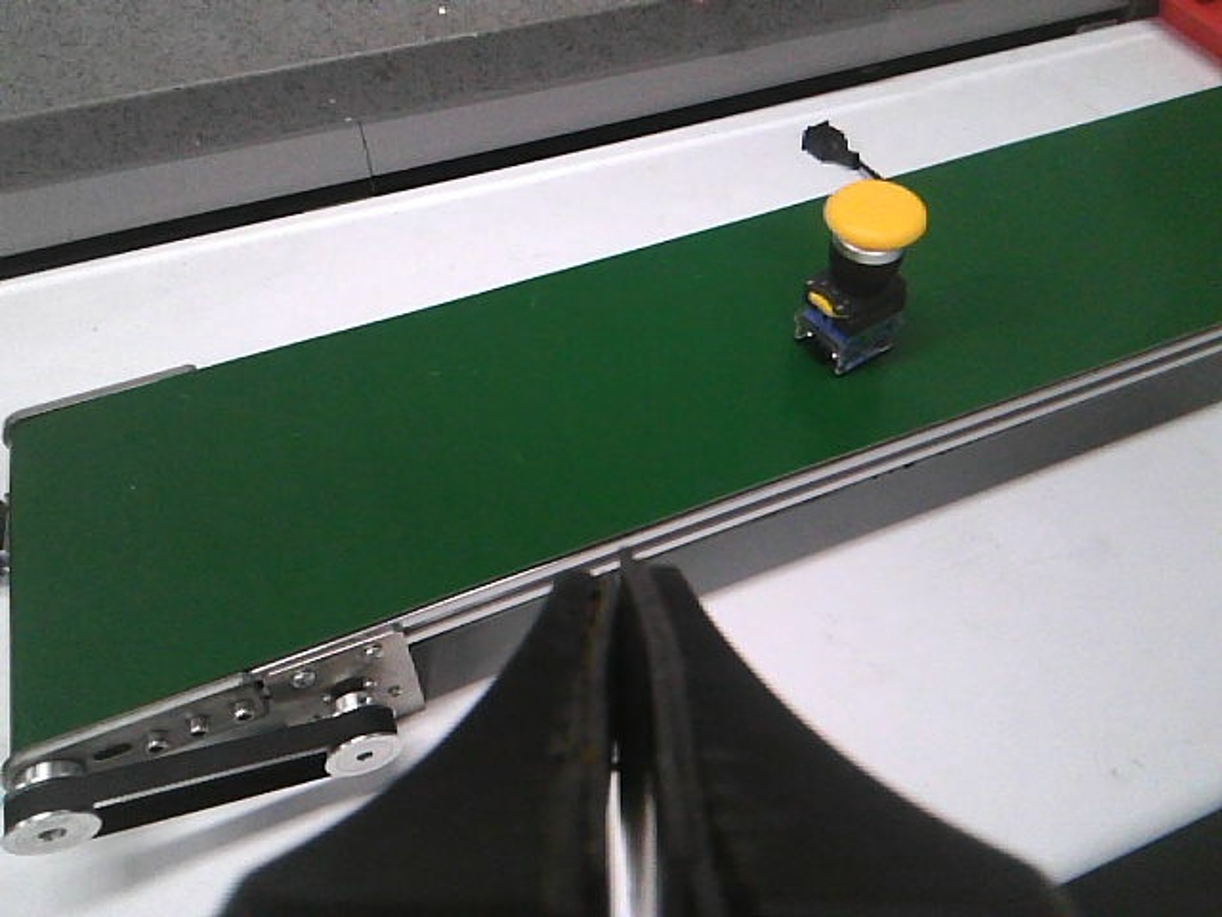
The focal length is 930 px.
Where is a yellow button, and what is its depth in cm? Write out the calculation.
Location: (875, 214)
Endpoints: (825, 214), (925, 214)
Size in pixels = 925 - 825 = 100 px
Actual size ~ 3.5 cm
Distance from the camera = focal length * actual size / size in pixels = 930 * 3.5 / 100 = 32.5 cm
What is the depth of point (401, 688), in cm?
36.0
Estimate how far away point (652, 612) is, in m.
0.11
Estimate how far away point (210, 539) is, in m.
0.35
